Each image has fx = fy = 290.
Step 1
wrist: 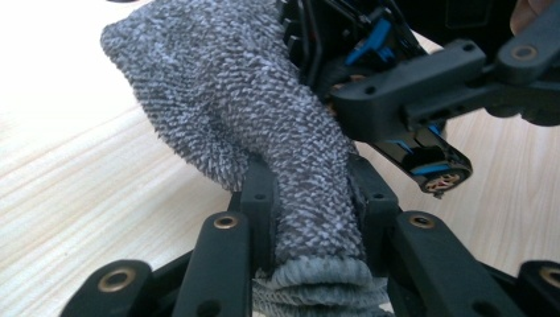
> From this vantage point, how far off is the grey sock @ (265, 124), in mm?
97 mm.
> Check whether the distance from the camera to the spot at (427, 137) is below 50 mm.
No.
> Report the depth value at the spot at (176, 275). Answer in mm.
68 mm.
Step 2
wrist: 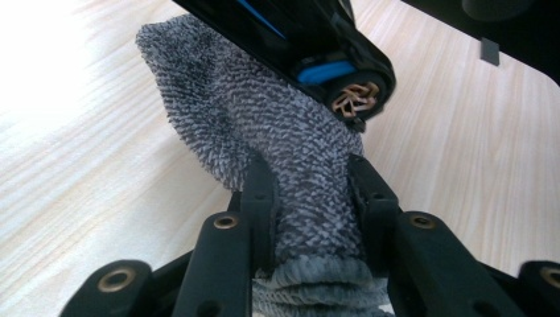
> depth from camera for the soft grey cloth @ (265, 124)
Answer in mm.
99 mm.
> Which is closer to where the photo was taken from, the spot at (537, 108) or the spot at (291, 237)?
The spot at (291, 237).
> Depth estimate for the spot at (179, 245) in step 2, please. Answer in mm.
146 mm.
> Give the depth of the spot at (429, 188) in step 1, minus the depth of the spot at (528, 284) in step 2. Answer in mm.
91 mm.
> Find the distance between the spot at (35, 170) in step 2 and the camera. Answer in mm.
150 mm.
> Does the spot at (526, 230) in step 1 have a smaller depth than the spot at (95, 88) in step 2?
No.
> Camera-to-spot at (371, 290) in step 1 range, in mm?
81 mm.
